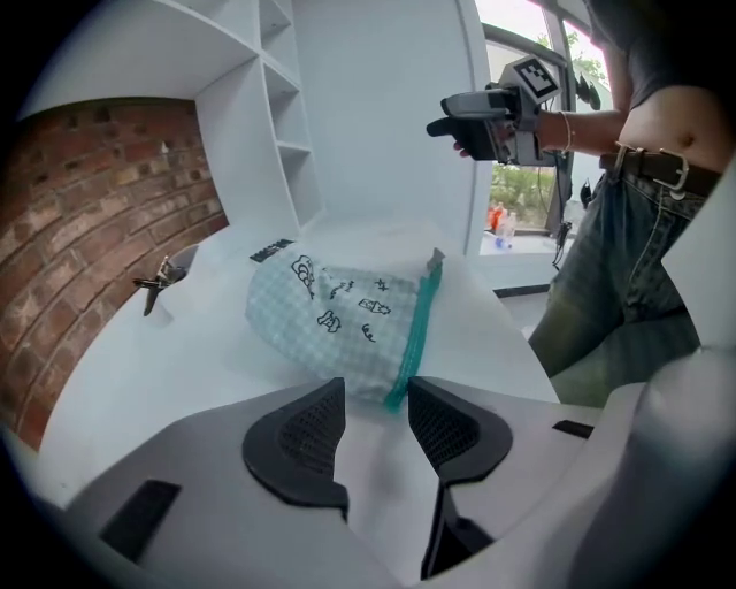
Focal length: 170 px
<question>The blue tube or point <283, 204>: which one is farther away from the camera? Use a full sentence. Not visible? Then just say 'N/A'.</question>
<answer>N/A</answer>
